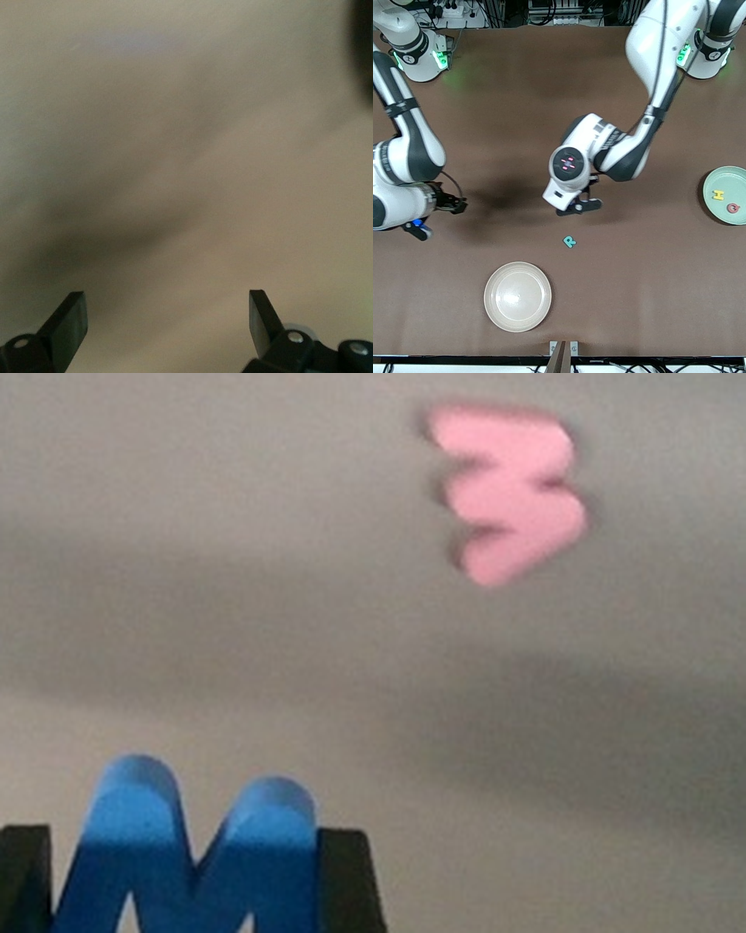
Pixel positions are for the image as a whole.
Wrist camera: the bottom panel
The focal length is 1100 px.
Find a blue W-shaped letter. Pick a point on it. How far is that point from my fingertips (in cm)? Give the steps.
Where the fingertips would meet: at (180, 921), depth ≈ 16.4 cm
Blue W-shaped letter: at (176, 869), depth ≈ 14.3 cm
Ahead = object depth - fingertip depth = 14.3 - 16.4 = -2.1 cm
Right of the fingertips ≈ 0.1 cm
Down from the fingertips ≈ -1.5 cm
Total distance = √(ahead² + right² + down²) = √((-2.1)² + 0.1² + (-1.5)²) = 2.6 cm
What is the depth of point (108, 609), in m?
0.236
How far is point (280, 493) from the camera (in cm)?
22.3
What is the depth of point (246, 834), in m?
0.142
